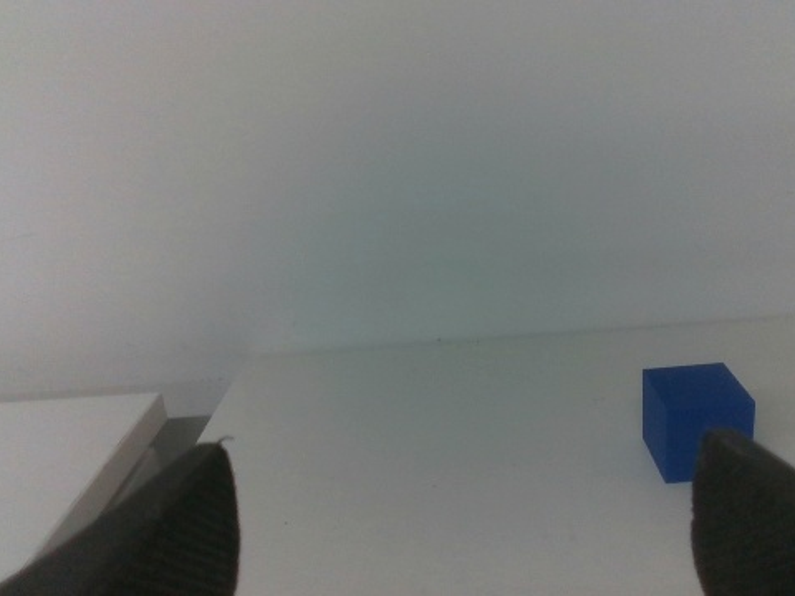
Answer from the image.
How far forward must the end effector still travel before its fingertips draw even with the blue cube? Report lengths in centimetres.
28.5 cm
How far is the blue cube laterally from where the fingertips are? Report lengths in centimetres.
14.6 cm to the right
